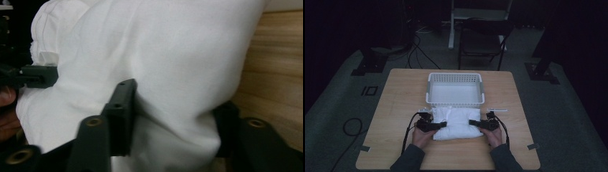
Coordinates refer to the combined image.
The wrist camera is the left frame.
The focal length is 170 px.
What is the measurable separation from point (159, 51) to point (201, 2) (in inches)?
1.10

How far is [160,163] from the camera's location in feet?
0.251

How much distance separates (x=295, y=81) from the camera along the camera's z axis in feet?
0.286

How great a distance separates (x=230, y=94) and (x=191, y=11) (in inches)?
1.59

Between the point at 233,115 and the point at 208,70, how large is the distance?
0.070 feet

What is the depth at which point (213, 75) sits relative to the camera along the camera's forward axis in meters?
0.072

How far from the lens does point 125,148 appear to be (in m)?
0.076

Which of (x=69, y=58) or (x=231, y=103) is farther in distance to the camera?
(x=69, y=58)

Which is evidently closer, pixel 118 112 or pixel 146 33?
pixel 118 112

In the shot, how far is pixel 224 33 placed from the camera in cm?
6.9

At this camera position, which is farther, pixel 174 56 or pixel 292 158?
pixel 174 56

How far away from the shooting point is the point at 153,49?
89 mm

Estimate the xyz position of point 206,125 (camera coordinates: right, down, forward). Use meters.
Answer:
(0.024, 0.017, 0.076)

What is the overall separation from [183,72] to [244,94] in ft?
0.153

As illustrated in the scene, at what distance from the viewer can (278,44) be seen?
0.326ft

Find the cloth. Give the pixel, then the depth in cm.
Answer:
(169, 123), 8.1 cm

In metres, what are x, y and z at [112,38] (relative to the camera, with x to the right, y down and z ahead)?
(-0.026, -0.032, 0.116)

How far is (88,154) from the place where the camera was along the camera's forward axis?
0.052m
